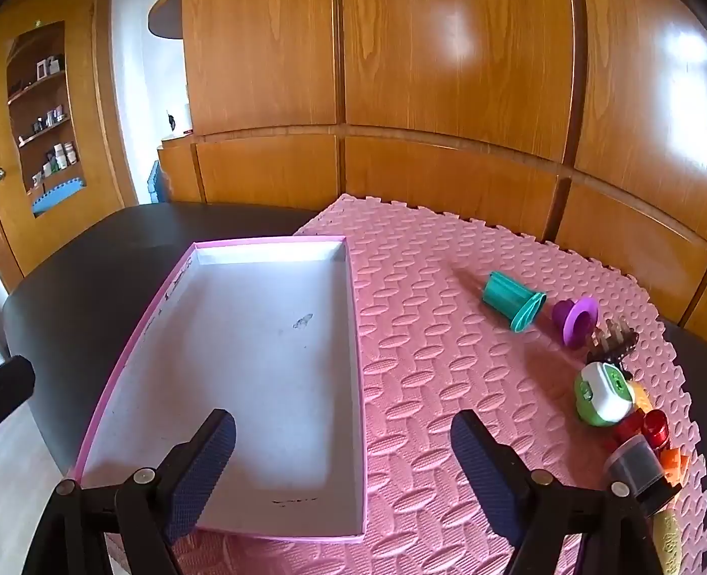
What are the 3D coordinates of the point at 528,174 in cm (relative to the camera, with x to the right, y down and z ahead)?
(27.7, -18.8, 41.6)

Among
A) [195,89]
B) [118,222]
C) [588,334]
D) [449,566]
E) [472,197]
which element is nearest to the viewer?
[449,566]

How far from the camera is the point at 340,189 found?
56.6cm

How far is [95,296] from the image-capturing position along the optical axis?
0.378 meters

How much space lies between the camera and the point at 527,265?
384 mm

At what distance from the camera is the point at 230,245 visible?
34.1 centimetres

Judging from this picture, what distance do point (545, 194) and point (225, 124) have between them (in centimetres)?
63.1

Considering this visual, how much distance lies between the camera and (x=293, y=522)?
0.138 metres

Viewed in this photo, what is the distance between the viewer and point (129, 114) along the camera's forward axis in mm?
1242

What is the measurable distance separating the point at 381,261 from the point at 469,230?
0.589ft

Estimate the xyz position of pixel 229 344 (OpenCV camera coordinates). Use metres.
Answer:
(-0.107, 0.047, 0.249)

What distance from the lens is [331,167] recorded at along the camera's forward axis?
0.548 metres

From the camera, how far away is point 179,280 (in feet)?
0.981

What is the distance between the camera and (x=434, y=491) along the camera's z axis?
0.159 m

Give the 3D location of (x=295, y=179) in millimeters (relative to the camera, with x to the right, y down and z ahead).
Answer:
(-113, -218, 588)

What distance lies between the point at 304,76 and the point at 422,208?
0.320 m

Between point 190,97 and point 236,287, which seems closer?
point 236,287

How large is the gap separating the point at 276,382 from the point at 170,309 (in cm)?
14.8

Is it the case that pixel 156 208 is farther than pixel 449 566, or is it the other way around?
pixel 156 208

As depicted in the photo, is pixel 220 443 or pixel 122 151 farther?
pixel 122 151

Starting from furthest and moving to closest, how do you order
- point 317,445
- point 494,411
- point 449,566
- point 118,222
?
1. point 118,222
2. point 494,411
3. point 317,445
4. point 449,566

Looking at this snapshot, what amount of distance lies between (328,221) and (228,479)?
374 mm

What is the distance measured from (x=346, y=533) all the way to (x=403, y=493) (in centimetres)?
4.5
